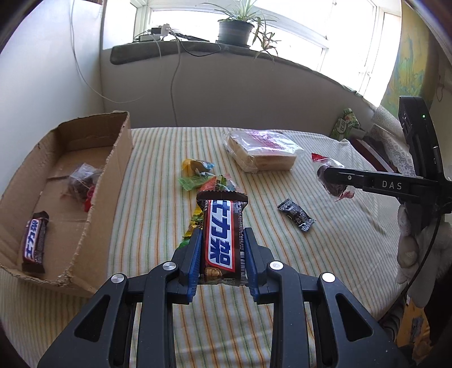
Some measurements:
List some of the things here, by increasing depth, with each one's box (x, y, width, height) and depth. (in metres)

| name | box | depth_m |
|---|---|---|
| yellow candy packet | [184, 204, 19, 34] | 0.176 |
| yellow candy packet | [182, 159, 33, 16] | 0.226 |
| plastic-wrapped bread | [225, 130, 78, 43] | 0.238 |
| green plastic bag | [330, 108, 30, 33] | 0.774 |

